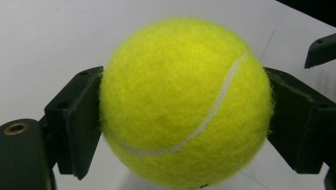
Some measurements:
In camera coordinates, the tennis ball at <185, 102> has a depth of 3.0 inches.
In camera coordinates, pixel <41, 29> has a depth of 8.7 inches.
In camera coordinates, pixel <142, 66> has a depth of 3.2 inches.
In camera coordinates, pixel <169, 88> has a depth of 3.0 inches.
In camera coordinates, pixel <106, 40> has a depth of 9.1 inches.
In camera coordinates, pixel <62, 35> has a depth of 8.8 inches.
